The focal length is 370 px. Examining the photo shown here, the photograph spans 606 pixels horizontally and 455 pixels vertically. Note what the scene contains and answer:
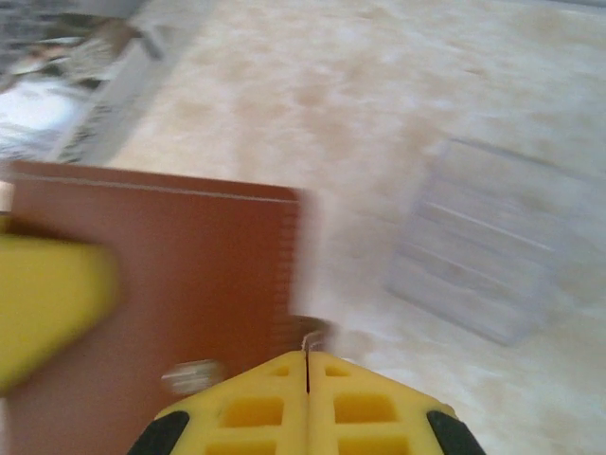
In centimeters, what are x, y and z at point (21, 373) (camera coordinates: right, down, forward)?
(-5.9, 3.0, 7.8)

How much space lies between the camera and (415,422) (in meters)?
0.060

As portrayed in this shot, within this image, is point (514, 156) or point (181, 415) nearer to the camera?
point (181, 415)

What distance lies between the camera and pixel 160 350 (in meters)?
0.096

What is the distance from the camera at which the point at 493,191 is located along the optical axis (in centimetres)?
33.2

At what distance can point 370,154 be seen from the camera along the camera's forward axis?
375 mm

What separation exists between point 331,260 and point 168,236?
252 millimetres

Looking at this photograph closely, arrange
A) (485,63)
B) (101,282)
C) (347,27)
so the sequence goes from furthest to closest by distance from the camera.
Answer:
(347,27), (485,63), (101,282)

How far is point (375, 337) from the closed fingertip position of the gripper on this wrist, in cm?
22.1

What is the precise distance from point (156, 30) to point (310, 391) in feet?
2.019

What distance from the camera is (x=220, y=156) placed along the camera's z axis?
41.5 centimetres

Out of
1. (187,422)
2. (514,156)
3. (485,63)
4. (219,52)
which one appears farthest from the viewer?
(219,52)

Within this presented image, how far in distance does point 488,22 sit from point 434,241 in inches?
11.01

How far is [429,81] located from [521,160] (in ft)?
0.427

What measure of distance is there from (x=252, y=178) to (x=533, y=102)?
0.290m

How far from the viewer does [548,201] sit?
31.7cm

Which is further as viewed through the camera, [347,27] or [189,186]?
[347,27]

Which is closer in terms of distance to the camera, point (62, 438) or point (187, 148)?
point (62, 438)

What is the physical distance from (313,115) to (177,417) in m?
0.387

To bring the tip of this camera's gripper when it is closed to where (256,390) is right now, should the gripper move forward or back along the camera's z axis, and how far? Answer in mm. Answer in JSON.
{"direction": "back", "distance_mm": 22}

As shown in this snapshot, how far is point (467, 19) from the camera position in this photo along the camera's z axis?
42.6cm

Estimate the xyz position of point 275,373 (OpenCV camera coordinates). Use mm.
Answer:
(-6, 30, 80)

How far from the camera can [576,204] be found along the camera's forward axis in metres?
0.312

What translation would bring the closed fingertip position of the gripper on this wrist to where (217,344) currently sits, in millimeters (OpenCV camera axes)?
(-23, -5, 5)

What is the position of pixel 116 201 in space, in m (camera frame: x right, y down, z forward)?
(-0.045, -0.007, 0.089)

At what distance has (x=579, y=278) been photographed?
0.942 feet

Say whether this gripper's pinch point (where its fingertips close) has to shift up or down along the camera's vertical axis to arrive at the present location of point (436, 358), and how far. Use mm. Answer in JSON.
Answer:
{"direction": "down", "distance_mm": 62}
